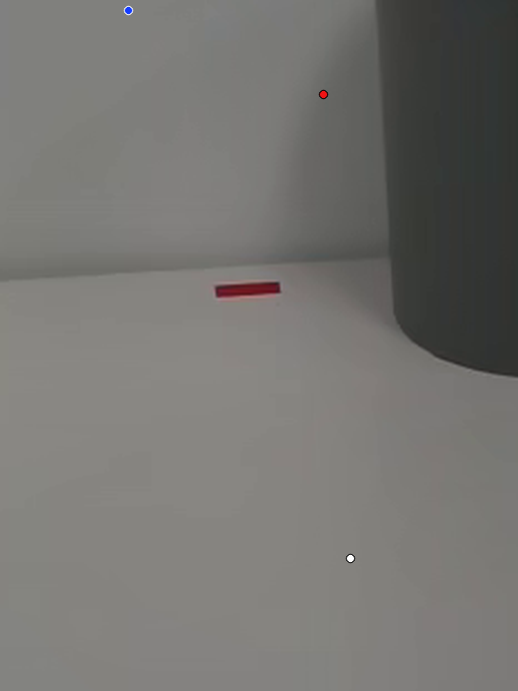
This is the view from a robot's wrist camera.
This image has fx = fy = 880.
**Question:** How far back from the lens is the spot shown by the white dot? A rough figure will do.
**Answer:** About 385 millimetres.

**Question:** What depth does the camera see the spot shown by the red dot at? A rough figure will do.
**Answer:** About 604 millimetres.

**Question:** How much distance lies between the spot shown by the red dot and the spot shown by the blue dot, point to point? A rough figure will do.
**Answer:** About 143 millimetres.

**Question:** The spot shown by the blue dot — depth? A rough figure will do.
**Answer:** About 570 millimetres.

